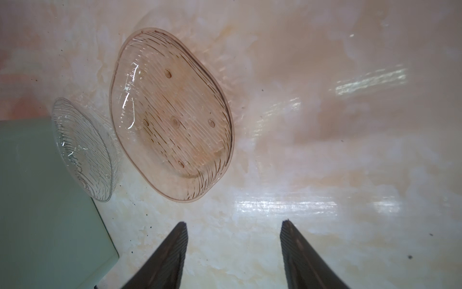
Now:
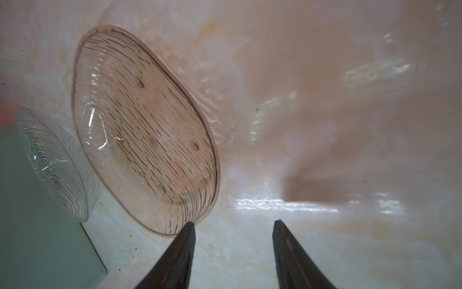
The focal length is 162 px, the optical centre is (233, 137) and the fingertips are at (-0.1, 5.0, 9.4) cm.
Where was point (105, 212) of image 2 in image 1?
[124, 194]
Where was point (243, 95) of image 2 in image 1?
[252, 80]
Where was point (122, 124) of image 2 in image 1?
[149, 109]
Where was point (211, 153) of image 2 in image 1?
[226, 129]
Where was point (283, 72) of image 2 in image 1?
[282, 62]
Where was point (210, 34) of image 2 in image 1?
[228, 34]
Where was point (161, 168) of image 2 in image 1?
[182, 145]
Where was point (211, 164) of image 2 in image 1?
[226, 138]
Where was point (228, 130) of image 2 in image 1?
[240, 108]
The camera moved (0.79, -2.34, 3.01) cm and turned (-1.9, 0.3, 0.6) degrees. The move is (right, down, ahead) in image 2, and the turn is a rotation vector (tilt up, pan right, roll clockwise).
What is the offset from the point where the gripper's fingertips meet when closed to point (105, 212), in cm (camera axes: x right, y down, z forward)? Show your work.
In image 1: (124, 194)
Lens distortion: small
With the camera's turn undone = (124, 194) rotated by (1.9, -0.3, -0.6) degrees = (125, 189)
Parallax in y = 189 - 212 = -23 px
Pixels from centre = 189 - 137 = 52 px
Depth = (focal length * move down - pixels from centre * move ahead) / parallax = (162 * (-2.34) - 52 * 3.01) / (-23) = (-379.08 - 156.52) / (-23) = -535.6 / (-23) = 23.3 cm
Right of the camera ~ -18.5 cm
Down from the camera ~ 10.2 cm
From the fingertips = (right, down, depth) - fingertips = (-18.5, 10.2, 23.3) - (-0.1, 5.0, 9.4) = (-18.4, 5.2, 13.9) cm
Between the fingers? no
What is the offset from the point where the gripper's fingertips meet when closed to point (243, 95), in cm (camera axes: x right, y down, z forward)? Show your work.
In image 1: (252, 80)
Lens distortion: small
With the camera's turn undone = (252, 80) rotated by (1.9, -0.3, -0.6) degrees = (251, 74)
Parallax in y = 74 - 95 = -21 px
Pixels from centre = 74 - 137 = -63 px
Depth = (focal length * move down - pixels from centre * move ahead) / parallax = (162 * (-2.34) - (-63) * 3.01) / (-21) = (-379.08 - (-189.63)) / (-21) = -189.45 / (-21) = 9.0 cm
Right of the camera = (x - centre x) * depth / focal length = (243 - 233) * 9.0 / 162 = 0.6 cm
Down from the camera = (y - centre y) * depth / focal length = (95 - 137) * 9.0 / 162 = -2.3 cm
From the fingertips = (right, down, depth) - fingertips = (0.6, -2.3, 9.0) - (-0.1, 5.0, 9.4) = (0.7, -7.3, -0.4) cm
Between the fingers? no
